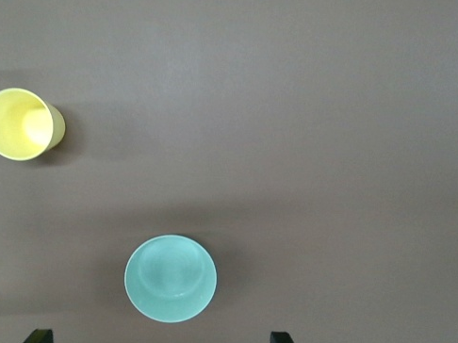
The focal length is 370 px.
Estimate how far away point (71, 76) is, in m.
0.47
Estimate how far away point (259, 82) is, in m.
0.47
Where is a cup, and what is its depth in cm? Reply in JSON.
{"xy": [24, 126], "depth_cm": 46.5}
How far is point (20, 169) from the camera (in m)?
0.49
